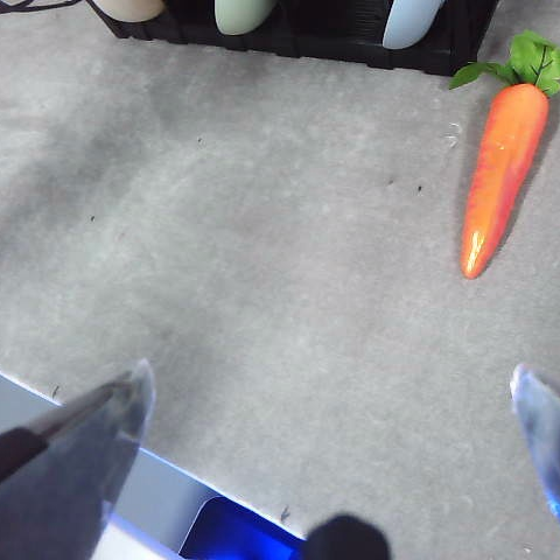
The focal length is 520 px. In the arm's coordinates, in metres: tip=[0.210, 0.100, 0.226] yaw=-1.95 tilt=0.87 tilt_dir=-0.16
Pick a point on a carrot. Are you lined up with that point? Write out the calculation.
Carrot: at (533, 70)
Spot straight below the gripper: (422, 477)
Gap right in the image ≈ 0.102 m
Gap up in the image ≈ 0.268 m
Image right, in the arm's axes = (cos(yaw), sin(yaw)) = (cos(-1.95), sin(-1.95)) = (-0.370, -0.929)
Image up, in the arm's axes = (-sin(yaw), cos(yaw)) = (0.929, -0.370)
Move = gap right × image right + gap up × image up = 0.102 × (-0.370, -0.929) + 0.268 × (0.929, -0.370) = (0.211, -0.194) m
Goal = tip + move = (0.210, 0.100) + (0.211, -0.194) = (0.421, -0.094) m
Length of the move = √(0.211² + (-0.194)²) = 0.287 m
Lined up (within 0.02 m)? 0.287 ≥ 0.02, so no
